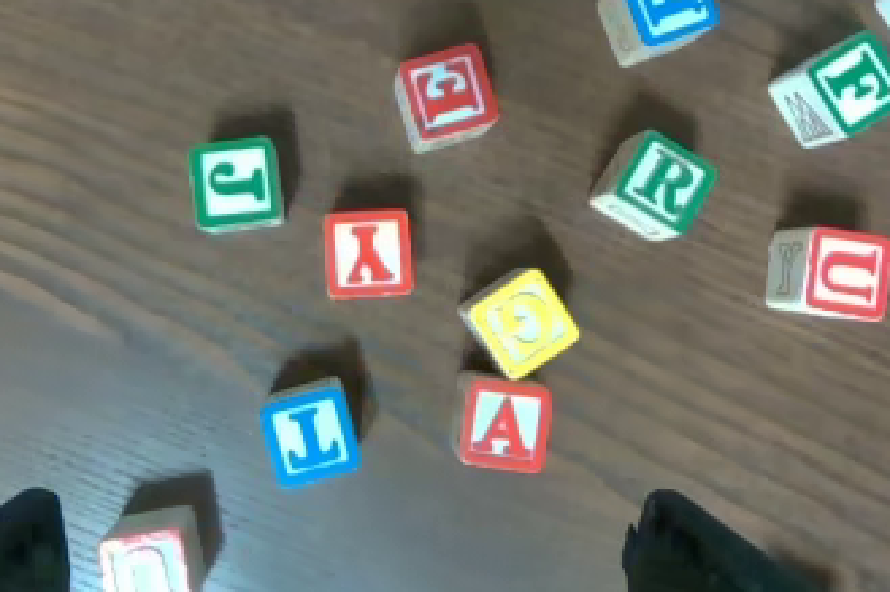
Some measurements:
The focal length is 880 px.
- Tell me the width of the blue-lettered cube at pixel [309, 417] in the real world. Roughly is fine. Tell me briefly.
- Just about 3 cm.
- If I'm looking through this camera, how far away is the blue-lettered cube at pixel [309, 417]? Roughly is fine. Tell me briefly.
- I'd say 31 cm.
